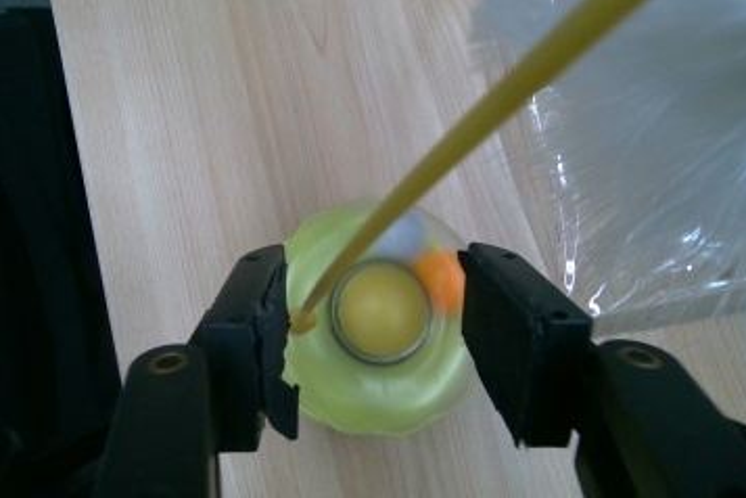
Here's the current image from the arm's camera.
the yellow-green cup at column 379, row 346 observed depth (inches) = 6.1
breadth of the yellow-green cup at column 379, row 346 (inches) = 1.3
